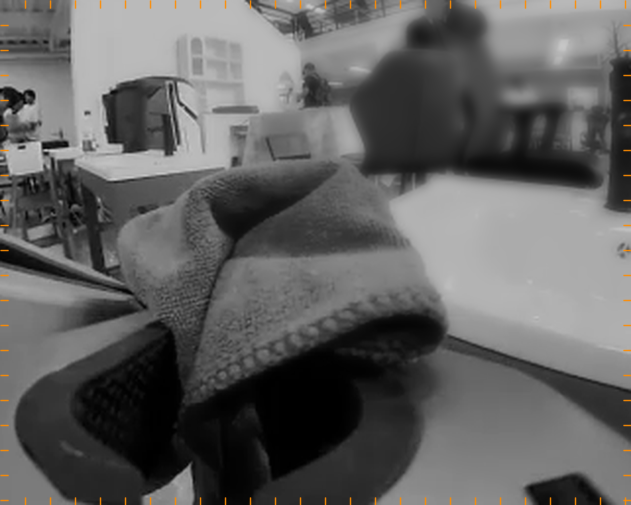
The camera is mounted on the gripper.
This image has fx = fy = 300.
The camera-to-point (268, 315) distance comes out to 78 mm.
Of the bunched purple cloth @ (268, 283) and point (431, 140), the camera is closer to the bunched purple cloth @ (268, 283).
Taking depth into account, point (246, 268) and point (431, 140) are 1144 mm apart.
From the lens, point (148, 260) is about 90 mm away.
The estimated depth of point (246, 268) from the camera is 89 mm.
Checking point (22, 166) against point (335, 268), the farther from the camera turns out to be point (22, 166).
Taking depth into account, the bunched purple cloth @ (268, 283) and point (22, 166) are 2156 mm apart.
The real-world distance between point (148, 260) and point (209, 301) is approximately 26 mm.
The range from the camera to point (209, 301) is 87 mm.
